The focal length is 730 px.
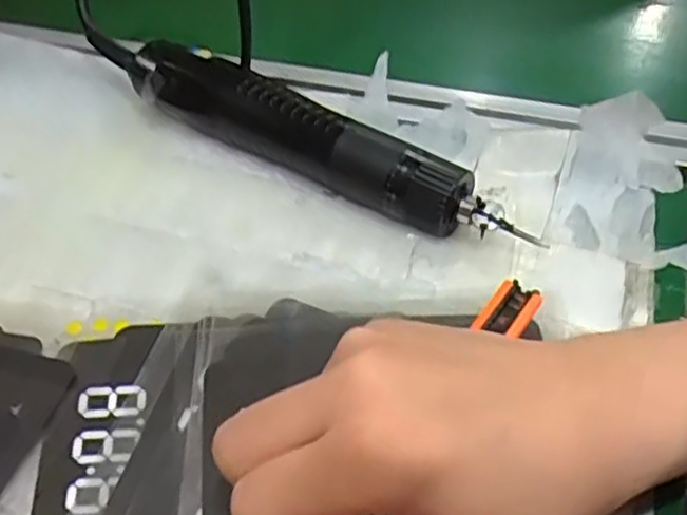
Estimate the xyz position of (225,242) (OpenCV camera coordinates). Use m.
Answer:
(-0.054, -0.007, 0.336)

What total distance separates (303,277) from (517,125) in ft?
0.520

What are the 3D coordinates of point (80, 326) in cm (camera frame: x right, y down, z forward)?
(-10.8, 2.8, 30.2)

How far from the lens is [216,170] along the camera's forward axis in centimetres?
37.3

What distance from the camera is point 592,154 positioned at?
0.377m

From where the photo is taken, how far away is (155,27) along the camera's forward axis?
1.830 feet

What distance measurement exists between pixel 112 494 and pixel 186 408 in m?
0.039

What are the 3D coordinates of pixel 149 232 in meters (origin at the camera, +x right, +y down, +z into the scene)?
(-0.091, -0.012, 0.344)

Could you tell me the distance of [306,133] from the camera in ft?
1.143

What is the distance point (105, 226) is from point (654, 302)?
0.250m

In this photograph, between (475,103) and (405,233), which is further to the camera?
(475,103)

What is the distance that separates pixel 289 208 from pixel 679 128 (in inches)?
8.55

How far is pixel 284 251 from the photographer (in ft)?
1.091

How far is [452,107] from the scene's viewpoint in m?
0.415

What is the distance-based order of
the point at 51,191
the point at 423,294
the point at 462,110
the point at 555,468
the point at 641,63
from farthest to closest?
1. the point at 641,63
2. the point at 462,110
3. the point at 51,191
4. the point at 423,294
5. the point at 555,468

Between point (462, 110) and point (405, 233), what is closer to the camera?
point (405, 233)

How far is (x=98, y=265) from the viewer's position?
1.073 ft

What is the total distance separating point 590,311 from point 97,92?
28.9 centimetres

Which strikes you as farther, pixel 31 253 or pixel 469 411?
pixel 31 253

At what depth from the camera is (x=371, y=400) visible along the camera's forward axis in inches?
7.53

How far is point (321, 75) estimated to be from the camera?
0.448 meters

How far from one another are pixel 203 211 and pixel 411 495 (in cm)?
20.7

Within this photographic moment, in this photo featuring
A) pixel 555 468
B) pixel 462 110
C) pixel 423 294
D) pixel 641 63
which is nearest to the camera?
pixel 555 468
